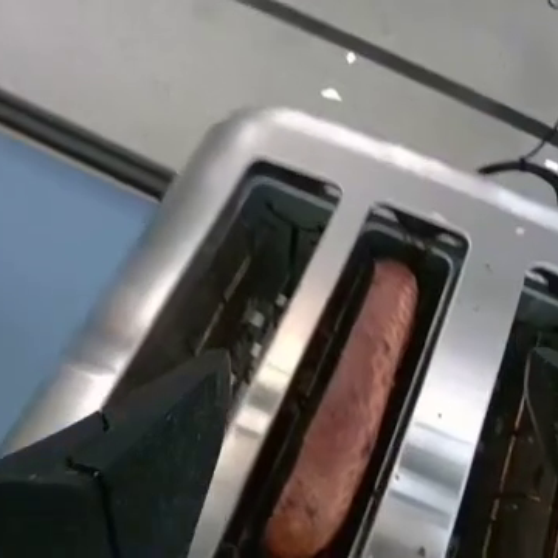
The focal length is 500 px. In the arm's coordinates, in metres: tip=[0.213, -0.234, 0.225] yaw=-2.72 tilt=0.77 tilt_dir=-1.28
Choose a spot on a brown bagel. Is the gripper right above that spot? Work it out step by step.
Brown bagel: pixel (354, 394)
Spot straight below the gripper: (346, 399)
Error right in the picture ≈ 0.003 m
Error up in the picture ≈ 0.001 m
Picture right, in the arm's axes = (cos(yaw), sin(yaw)) = (cos(-2.72), sin(-2.72)) = (-0.912, -0.409)
Picture up, in the arm's axes = (-sin(yaw), cos(yaw)) = (0.409, -0.912)
Move = error right × picture right + error up × picture up = 0.003 × (-0.912, -0.409) + 0.001 × (0.409, -0.912) = (-0.002, -0.002) m
Goal = tip + move = (0.213, -0.234) + (-0.002, -0.002) = (0.211, -0.236) m
Distance to move = √((-0.002)² + (-0.002)²) = 0.003 m
Lined up (within 0.02 m)? 0.003 < 0.02, so yes
